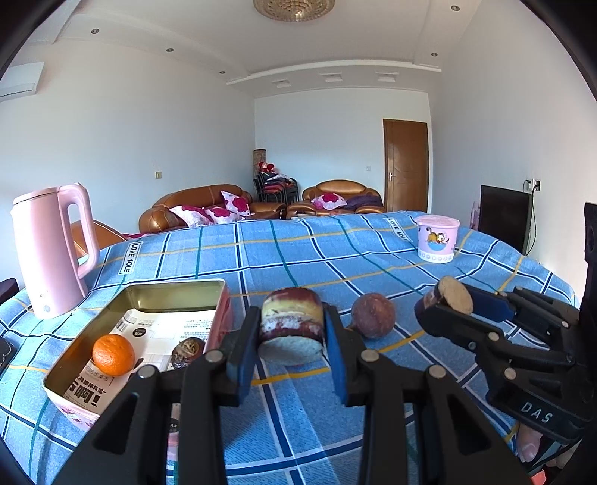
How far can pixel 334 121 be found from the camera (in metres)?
3.731

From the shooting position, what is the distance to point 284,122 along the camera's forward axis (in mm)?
3995

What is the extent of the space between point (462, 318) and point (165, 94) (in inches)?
131.96

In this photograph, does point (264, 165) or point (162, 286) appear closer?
point (162, 286)

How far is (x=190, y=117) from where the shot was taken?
8.513ft

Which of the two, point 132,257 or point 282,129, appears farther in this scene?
point 282,129

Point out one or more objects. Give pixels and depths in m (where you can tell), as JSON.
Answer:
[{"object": "pink tin box", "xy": [220, 299], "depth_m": 0.216}, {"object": "round purple passion fruit", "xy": [373, 315], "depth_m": 0.202}, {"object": "pink kettle", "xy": [52, 250]}, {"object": "pink lidded cup", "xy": [437, 239], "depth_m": 0.382}, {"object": "blue checked cloth", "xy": [299, 254], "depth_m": 0.429}, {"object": "dark passion fruit", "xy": [188, 351], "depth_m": 0.172}]

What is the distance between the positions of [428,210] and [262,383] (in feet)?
15.077

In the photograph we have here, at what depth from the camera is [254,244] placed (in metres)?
0.439

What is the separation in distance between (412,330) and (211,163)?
141.83 inches

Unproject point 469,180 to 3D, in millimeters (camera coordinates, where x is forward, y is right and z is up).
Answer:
(2388, 2533, 1064)

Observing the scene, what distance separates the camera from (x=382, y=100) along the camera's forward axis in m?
3.329

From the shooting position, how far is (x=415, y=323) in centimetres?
22.8

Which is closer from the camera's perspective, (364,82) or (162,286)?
(162,286)

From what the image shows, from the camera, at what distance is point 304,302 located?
0.106 m

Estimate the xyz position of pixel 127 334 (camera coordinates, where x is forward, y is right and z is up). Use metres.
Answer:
(0.212, -0.200, -0.096)

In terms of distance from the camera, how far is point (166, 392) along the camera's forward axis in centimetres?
6.1

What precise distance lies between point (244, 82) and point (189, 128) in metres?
1.505
